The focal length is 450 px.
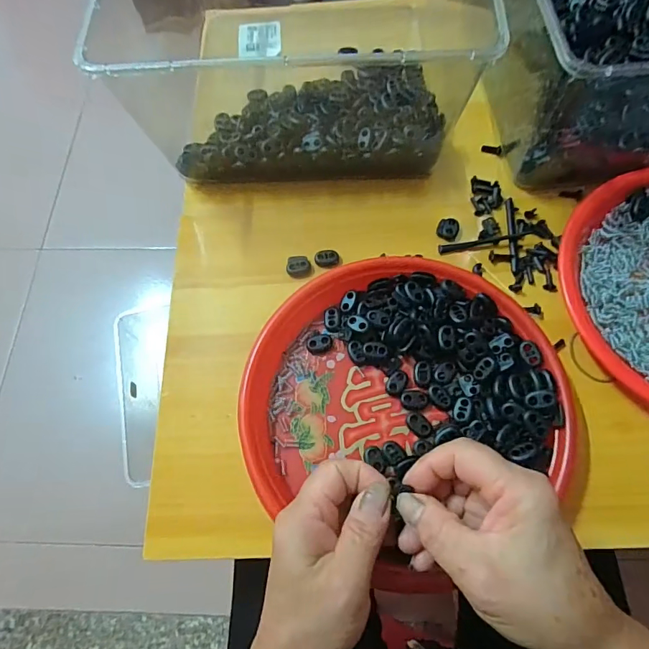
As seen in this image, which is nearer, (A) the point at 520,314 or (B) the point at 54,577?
(A) the point at 520,314

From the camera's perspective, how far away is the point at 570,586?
19.6cm

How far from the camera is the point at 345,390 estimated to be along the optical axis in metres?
0.36

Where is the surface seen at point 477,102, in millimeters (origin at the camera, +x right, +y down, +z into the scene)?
(157, -229, 460)

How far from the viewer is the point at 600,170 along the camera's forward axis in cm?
39.8

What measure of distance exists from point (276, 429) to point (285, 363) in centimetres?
5.3

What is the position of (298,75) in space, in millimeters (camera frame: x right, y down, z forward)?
(-29, -271, 486)

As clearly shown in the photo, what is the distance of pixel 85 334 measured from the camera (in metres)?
1.04

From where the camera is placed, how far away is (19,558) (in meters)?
0.80

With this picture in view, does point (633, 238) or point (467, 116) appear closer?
point (633, 238)

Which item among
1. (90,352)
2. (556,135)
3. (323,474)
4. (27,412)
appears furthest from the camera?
(90,352)

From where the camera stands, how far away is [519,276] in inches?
15.19

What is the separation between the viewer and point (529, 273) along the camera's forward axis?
387 mm

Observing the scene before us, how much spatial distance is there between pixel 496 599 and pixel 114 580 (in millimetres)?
877

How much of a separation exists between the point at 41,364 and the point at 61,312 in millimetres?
123

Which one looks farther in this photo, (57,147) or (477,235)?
(57,147)

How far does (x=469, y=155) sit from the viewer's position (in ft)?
1.44

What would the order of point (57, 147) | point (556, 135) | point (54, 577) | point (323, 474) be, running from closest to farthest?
point (323, 474), point (556, 135), point (54, 577), point (57, 147)

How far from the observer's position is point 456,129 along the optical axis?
451 mm

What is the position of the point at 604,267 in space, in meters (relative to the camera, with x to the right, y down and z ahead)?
(0.237, -0.048, 0.378)

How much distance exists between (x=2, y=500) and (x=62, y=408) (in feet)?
0.67

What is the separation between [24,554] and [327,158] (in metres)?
0.88

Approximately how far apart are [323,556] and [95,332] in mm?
999
